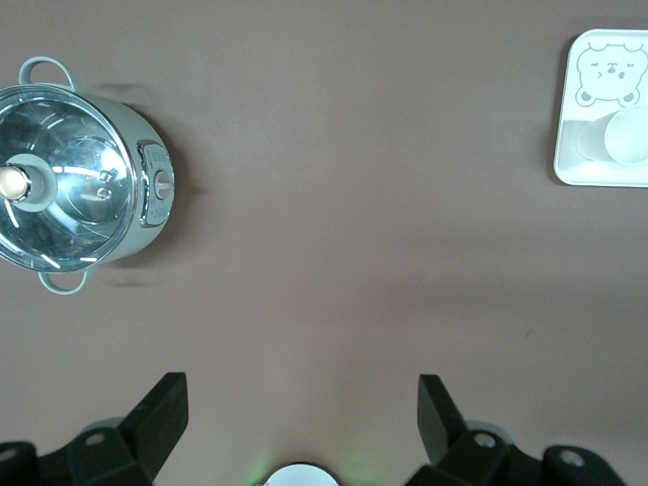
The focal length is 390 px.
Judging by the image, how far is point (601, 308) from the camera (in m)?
0.645

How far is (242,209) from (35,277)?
0.385 meters

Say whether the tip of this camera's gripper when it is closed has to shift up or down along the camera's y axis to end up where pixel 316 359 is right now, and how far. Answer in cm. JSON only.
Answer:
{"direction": "down", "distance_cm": 13.3}

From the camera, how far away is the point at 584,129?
0.589 meters

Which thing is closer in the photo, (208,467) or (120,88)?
(120,88)

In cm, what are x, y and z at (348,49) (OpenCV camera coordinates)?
(3.3, -29.9, 58.8)

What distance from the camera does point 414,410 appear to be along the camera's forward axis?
691 mm

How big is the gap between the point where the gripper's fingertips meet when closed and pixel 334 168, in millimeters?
494

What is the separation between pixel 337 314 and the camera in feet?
2.178

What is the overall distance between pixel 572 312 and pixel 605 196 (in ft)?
0.635

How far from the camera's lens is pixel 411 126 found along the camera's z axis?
0.605 m

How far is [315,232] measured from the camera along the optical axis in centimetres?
64.0

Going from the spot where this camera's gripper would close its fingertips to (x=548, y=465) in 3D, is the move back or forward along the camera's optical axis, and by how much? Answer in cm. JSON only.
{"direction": "back", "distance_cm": 6.7}

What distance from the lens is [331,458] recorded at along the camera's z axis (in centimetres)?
71.4

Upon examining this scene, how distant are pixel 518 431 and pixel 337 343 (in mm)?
361

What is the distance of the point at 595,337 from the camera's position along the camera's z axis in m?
0.654

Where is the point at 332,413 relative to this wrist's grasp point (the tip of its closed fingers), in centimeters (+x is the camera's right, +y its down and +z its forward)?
(2.0, 23.4, 53.3)

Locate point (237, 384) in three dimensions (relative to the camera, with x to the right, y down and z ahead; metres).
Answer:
(-0.159, 0.243, 0.694)

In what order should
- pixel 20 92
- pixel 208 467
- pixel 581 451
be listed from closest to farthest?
pixel 581 451, pixel 20 92, pixel 208 467

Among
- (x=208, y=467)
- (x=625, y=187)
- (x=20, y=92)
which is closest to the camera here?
(x=20, y=92)

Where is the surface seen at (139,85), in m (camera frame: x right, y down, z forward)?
(-0.294, -0.253, 0.608)

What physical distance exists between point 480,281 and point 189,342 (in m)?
0.506

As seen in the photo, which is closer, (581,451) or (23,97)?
(581,451)

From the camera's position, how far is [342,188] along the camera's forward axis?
626 mm

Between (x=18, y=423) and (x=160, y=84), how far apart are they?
67.0 centimetres

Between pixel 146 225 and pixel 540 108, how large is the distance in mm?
607
